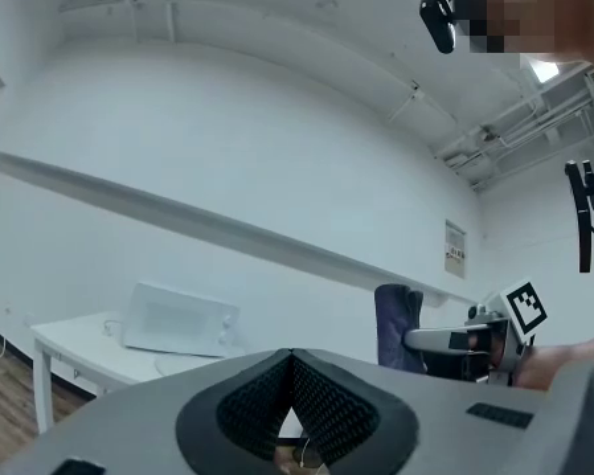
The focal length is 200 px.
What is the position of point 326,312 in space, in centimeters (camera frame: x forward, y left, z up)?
(139.0, -21.6, -55.1)

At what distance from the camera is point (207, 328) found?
0.759 metres

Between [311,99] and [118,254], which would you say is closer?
[118,254]

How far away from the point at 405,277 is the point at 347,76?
1.892m

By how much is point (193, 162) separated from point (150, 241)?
0.594 meters

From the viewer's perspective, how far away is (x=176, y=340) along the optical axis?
666 millimetres

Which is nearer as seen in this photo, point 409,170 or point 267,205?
point 267,205

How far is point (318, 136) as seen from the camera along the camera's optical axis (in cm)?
153.7

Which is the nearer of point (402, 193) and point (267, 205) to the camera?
point (267, 205)

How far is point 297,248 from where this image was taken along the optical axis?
56.57 inches

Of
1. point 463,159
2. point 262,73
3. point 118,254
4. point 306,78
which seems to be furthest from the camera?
point 463,159

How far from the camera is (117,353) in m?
0.470

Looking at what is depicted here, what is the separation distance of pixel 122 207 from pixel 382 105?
246.5 cm

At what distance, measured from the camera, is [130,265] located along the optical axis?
1047mm

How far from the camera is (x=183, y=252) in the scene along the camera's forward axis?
1.181 m

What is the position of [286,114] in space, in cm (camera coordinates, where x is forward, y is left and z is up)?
(149.6, 8.0, 100.3)

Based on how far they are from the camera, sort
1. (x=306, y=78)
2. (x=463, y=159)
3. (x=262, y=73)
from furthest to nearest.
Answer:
1. (x=463, y=159)
2. (x=306, y=78)
3. (x=262, y=73)

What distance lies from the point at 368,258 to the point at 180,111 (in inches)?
69.54

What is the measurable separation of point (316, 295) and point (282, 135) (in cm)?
122.1

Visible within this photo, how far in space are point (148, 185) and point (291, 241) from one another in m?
0.991

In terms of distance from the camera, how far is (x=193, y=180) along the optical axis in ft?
3.770

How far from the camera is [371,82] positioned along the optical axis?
5.230 feet

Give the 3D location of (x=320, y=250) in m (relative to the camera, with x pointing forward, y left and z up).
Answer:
(1.377, -0.166, -0.091)
